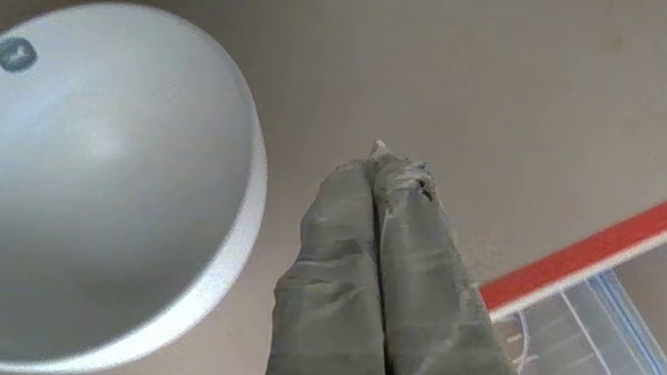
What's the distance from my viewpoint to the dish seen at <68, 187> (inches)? approx. 8.6 inches
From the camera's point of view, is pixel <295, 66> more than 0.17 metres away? yes
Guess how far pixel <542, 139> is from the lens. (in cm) approx. 23.2 centimetres
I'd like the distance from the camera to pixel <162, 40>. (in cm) approx. 20.5 centimetres
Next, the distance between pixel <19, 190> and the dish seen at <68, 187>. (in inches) approx. 0.6 inches
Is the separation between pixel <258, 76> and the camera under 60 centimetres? yes
